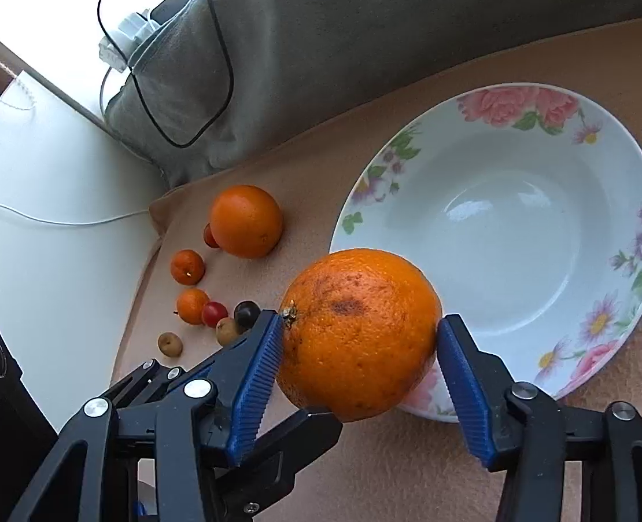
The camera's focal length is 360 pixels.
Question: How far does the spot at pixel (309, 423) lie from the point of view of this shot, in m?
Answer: 0.095 m

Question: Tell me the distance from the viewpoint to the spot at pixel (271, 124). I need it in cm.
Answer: 32.1 cm

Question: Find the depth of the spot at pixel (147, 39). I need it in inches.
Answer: 10.9 in

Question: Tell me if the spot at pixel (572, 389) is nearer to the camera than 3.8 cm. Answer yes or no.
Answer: No

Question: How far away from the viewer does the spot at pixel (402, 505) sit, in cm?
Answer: 14.0 cm

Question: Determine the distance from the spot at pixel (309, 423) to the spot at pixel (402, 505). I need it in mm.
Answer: 94 mm

